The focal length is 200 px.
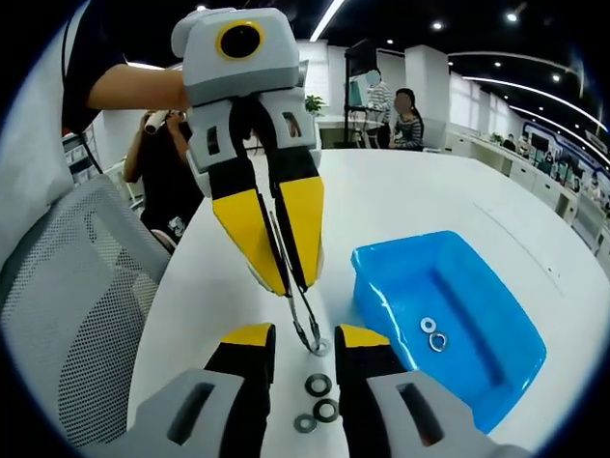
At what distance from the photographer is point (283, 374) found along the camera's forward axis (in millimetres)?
121

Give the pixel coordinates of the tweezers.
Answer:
(303, 336)

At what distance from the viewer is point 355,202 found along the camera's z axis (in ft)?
1.10

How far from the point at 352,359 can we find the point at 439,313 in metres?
0.13

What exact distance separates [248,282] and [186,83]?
0.18 m

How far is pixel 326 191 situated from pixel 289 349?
28.9 cm

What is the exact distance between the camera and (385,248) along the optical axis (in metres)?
0.16

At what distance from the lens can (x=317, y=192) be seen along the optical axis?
0.09 m

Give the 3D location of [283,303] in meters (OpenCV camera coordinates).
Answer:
(-0.020, 0.068, 0.177)

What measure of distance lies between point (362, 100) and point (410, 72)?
113.14 inches

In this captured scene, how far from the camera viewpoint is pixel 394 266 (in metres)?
0.17

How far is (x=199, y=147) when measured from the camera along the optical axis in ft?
0.31

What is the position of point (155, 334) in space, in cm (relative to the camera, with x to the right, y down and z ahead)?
(-14.4, 10.0, 13.7)

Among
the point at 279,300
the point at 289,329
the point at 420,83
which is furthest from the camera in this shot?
the point at 420,83

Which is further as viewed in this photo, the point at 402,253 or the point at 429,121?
the point at 429,121

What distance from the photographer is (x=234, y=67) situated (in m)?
0.09

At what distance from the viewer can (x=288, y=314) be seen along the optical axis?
0.17 meters

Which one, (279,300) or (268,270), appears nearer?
(268,270)
